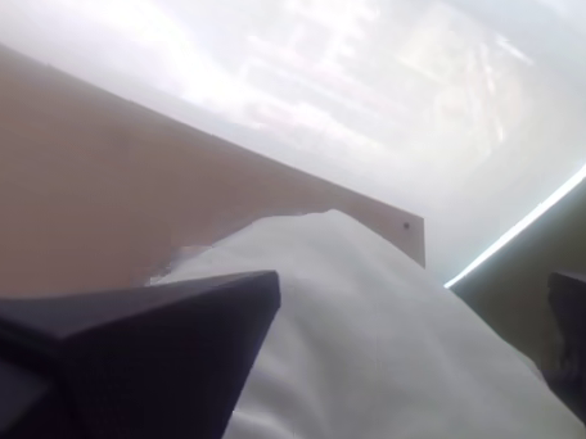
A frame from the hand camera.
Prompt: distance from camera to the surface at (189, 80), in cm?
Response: It's 61.9 cm away.

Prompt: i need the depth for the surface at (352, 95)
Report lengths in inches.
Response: Maybe 23.0 in.

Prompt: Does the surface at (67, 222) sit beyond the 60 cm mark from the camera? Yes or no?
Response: no

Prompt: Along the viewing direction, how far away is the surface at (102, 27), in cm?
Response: I'd estimate 57.6 cm.

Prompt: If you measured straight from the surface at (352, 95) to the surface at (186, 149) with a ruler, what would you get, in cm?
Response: Close to 28.4 cm.

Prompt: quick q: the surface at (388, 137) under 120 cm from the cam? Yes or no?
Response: yes

